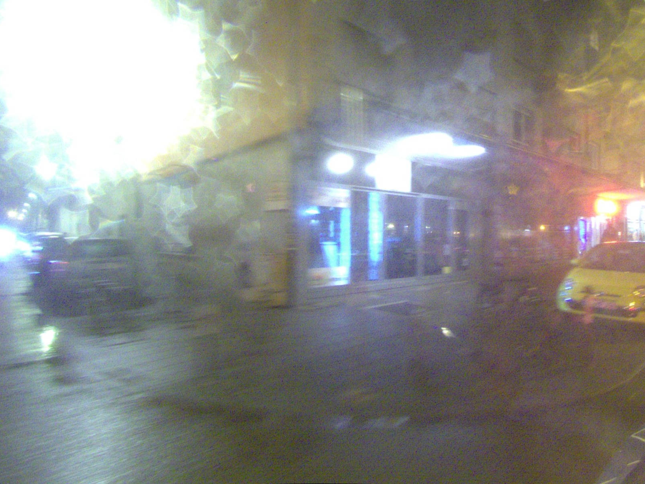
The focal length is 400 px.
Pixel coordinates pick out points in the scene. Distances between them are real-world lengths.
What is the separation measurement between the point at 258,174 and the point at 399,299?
13.8 ft

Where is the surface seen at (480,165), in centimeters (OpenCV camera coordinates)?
(487, -226, 1233)

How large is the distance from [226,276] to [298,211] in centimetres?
344

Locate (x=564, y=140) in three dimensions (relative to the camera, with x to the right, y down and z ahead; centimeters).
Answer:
(999, -403, 1648)

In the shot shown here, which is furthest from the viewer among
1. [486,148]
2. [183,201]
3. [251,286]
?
[183,201]

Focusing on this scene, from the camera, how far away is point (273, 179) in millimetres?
8713

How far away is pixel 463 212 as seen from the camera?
12.8 m

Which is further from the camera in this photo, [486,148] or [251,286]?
[486,148]

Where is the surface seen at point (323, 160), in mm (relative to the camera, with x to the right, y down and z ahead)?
(13, -1698, 8641)

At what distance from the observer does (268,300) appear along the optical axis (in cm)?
844

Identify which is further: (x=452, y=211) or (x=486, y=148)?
(x=452, y=211)

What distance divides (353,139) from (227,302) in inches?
222

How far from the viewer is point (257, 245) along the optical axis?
346 inches

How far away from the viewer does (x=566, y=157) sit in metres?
14.4

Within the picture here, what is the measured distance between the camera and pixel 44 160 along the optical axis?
55.3 meters

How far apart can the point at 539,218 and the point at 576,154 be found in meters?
2.94

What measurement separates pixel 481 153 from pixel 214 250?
7649 mm

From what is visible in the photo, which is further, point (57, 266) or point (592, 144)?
point (592, 144)

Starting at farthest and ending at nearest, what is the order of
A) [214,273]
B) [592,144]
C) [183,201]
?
[592,144]
[183,201]
[214,273]

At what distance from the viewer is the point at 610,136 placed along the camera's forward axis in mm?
20666

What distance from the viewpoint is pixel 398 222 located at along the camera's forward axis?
15.3m

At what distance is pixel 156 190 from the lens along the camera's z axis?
14.7 m

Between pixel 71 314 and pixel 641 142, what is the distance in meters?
30.1
